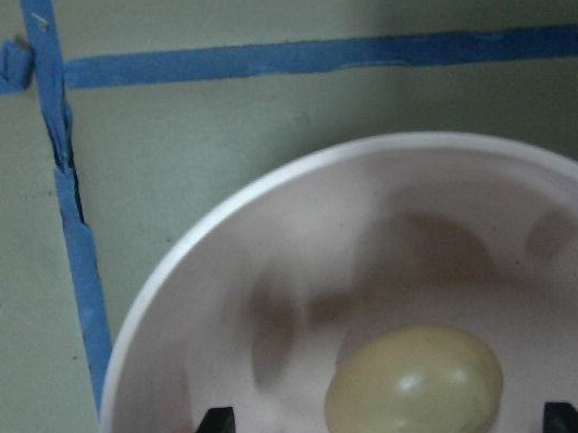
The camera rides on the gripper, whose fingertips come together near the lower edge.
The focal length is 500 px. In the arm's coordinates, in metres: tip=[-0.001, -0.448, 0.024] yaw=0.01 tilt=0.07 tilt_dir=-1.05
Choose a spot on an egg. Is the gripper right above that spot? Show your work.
Egg: at (414, 398)
Where the gripper would land: (385, 418)
Error right in the picture ~ 0.008 m
Error up in the picture ~ 0.011 m
Picture right, in the arm's axes = (cos(yaw), sin(yaw)) = (cos(0.01), sin(0.01)) = (1.000, 0.010)
Picture up, in the arm's axes = (-sin(yaw), cos(yaw)) = (-0.010, 1.000)
Move = error right * picture right + error up * picture up = 0.008 * (1.000, 0.010) + 0.011 * (-0.010, 1.000) = (0.008, 0.011) m
Goal = tip + move = (-0.001, -0.448) + (0.008, 0.011) = (0.007, -0.437) m
Distance to move = sqrt(0.008**2 + 0.011**2) = 0.014 m
Lined up (within 0.02 m)? 0.014 < 0.02, so yes
